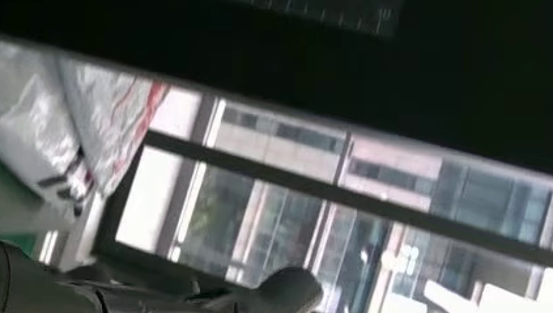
Query: i need the depth for the spot at pixel [383, 172]
Report lengths in meters. Answer in JSON.
Result: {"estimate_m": 2.53}
Query: Need depth of the spot at pixel [178, 178] from the camera. Report lengths in meters. Answer in JSON.
Result: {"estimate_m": 2.55}
Query: The spot at pixel [464, 114] — depth in meters? Answer in JSON.
Result: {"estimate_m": 0.29}
Query: Guess how far the spot at pixel [152, 215] is from the lens. Report lengths in meters. Answer in JSON.
Result: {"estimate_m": 2.52}
